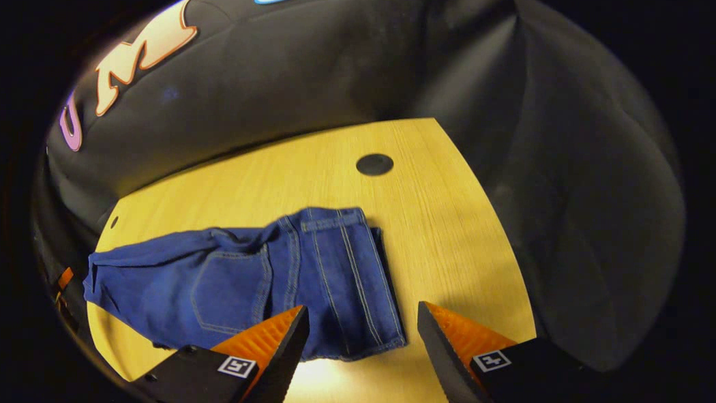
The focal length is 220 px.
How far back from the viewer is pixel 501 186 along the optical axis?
19.10 inches

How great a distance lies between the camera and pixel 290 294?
17.0 centimetres

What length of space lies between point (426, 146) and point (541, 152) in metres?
0.295

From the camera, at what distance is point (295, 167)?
13.35 inches

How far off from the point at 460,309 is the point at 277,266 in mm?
178

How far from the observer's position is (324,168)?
1.075 feet

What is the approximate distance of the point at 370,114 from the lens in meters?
0.377

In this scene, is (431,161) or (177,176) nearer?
(431,161)

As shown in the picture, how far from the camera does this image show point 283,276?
0.592 feet

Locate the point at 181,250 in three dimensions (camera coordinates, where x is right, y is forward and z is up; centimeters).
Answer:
(-21.1, 19.2, -6.0)

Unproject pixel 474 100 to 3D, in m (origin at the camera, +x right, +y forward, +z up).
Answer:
(0.221, 0.337, 0.226)

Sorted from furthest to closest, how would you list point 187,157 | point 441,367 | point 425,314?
1. point 187,157
2. point 425,314
3. point 441,367

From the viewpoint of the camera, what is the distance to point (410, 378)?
12.4 centimetres

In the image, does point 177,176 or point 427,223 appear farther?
point 177,176

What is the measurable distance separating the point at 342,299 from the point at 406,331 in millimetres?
68

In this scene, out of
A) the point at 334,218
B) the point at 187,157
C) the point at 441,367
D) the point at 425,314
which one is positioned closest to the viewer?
the point at 441,367

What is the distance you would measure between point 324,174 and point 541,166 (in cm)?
46.8

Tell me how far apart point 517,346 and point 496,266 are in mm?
153

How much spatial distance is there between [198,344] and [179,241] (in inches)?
5.55

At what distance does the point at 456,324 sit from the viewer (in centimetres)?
9.6

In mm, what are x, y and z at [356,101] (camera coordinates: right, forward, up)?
(-3, 347, 199)

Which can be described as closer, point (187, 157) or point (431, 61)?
point (431, 61)

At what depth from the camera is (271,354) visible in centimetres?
7.1
